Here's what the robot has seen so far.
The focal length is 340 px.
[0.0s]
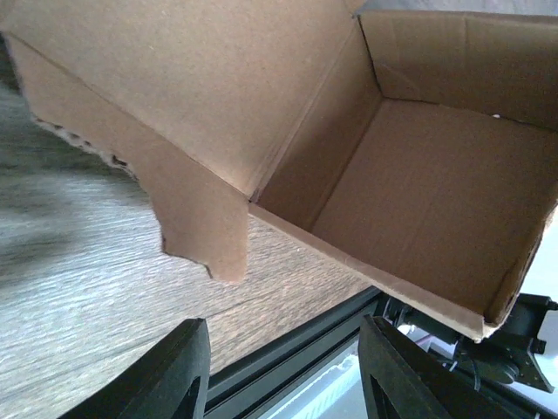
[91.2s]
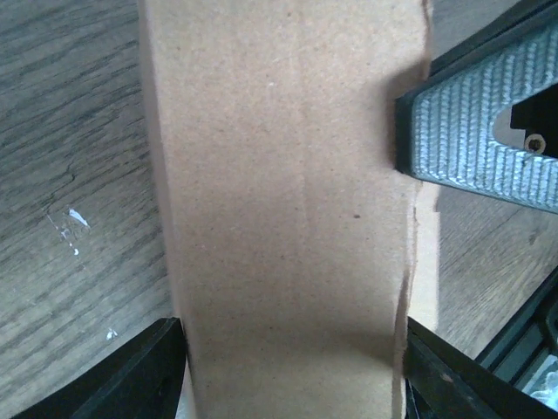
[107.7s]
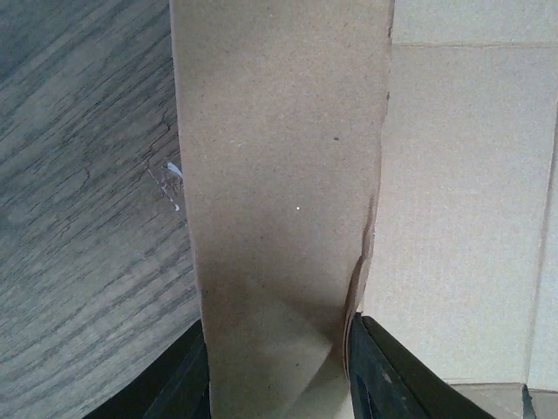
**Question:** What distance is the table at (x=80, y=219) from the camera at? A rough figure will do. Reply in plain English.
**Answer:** Approximately 17 cm.

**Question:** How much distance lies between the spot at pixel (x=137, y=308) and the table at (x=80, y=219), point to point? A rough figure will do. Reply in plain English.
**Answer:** Looks like 5 cm.

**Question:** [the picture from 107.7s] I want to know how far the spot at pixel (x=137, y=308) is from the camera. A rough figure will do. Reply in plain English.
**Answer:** Approximately 17 cm.

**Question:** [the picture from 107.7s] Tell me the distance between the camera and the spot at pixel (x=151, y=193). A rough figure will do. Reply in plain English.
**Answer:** I'd estimate 16 cm.

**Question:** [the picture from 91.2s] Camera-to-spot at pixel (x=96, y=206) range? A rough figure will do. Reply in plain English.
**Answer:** Approximately 18 cm.

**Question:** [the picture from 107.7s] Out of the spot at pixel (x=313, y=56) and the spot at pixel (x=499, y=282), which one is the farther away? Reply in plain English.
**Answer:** The spot at pixel (x=499, y=282) is the farther one.

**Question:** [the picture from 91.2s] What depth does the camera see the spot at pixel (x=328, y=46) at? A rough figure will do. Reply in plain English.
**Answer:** The camera is 6 cm from the spot at pixel (x=328, y=46).

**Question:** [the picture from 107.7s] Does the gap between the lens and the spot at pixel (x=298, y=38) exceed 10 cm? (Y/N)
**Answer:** N

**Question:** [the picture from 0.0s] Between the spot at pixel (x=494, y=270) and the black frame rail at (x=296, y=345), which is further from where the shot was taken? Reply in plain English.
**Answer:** The black frame rail at (x=296, y=345), I'd say.

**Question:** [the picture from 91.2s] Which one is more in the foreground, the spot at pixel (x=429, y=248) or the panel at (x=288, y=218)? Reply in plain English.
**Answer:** The panel at (x=288, y=218), it seems.

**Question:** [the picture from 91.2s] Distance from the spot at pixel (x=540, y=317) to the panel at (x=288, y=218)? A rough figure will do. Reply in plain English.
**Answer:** I'd say 35 cm.

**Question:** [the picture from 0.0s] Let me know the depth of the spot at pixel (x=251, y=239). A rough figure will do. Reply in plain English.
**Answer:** It's about 17 cm away.

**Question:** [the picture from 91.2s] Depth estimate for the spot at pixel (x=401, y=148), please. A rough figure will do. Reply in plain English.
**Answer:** Roughly 6 cm.

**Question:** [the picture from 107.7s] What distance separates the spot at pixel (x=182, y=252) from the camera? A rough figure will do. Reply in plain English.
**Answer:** Maybe 17 cm.

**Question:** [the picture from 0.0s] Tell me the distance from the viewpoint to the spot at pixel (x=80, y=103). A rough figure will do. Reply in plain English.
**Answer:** Maybe 9 cm.

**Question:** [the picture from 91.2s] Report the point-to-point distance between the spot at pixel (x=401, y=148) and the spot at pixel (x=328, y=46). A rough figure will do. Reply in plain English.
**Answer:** About 2 cm, straight-line.

